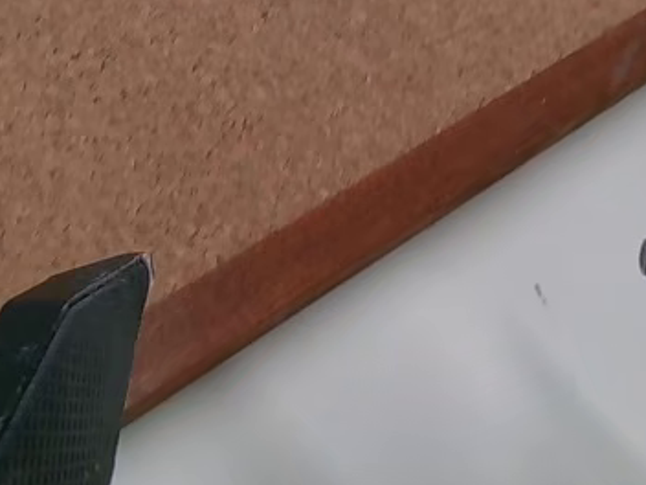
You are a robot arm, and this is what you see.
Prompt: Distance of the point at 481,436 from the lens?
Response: 18.1 cm

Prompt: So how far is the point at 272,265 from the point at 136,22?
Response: 8.1 cm

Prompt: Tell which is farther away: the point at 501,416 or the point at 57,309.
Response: the point at 501,416

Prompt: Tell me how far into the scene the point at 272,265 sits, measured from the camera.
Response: 18.0 cm

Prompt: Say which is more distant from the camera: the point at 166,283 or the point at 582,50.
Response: the point at 582,50

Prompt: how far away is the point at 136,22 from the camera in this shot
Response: 20.1 cm

